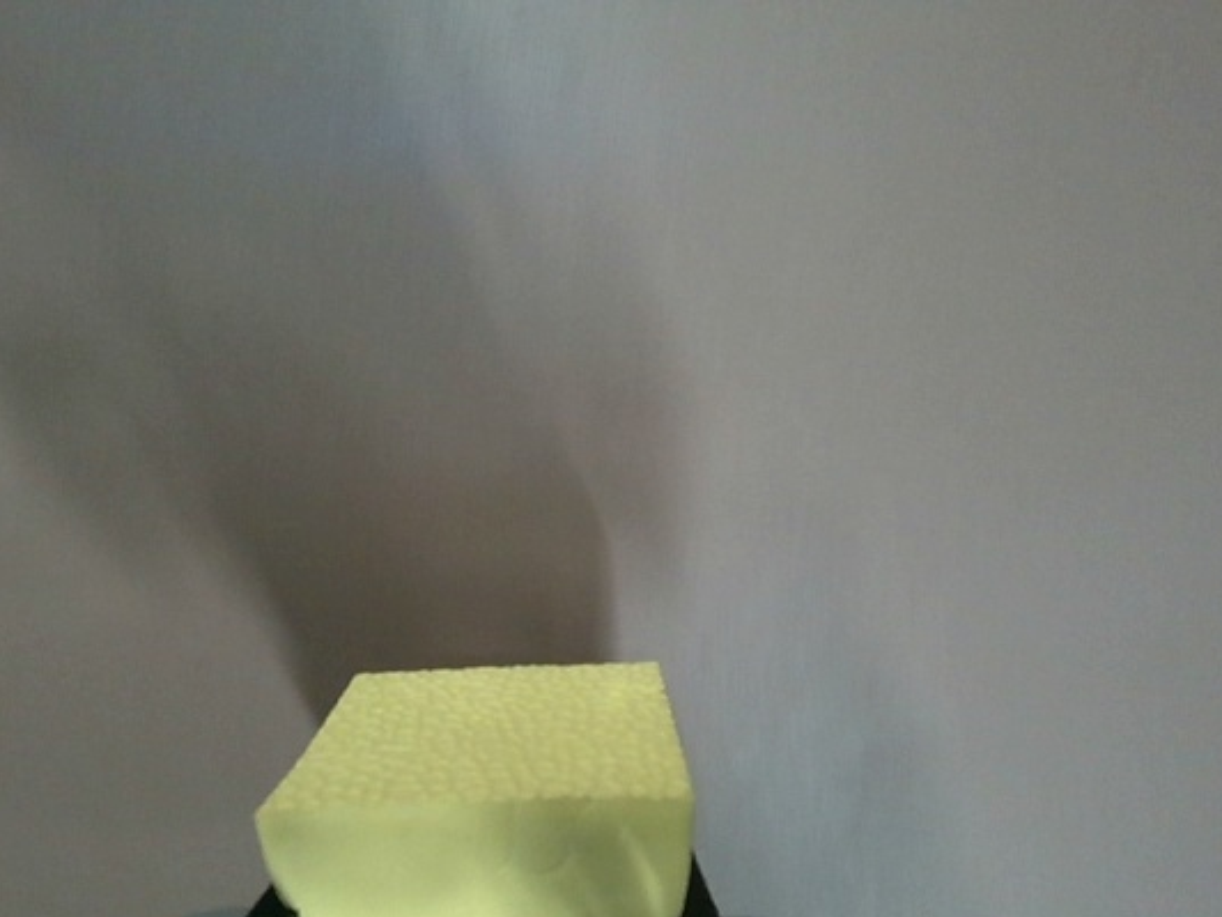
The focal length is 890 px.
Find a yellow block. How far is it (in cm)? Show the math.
Position in the image: (474, 837)
Edges: (274, 883), (685, 883)
Size in the image = 685 − 274 = 411 px
Real size ≈ 5.6 cm
Depth = focal length × real size / size in the image = 890 × 5.6 / 411 = 12.1 cm
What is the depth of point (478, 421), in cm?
19.2
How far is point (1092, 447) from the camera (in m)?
0.19
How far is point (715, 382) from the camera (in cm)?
18.9
